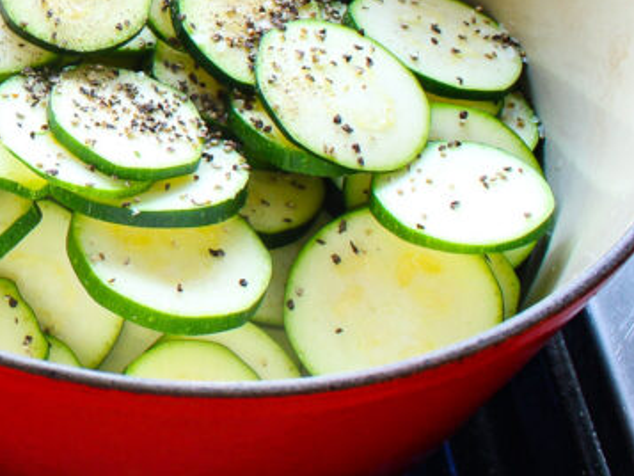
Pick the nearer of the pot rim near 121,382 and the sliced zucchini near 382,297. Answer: the pot rim
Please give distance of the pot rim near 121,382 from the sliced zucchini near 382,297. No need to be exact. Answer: approximately 15 cm
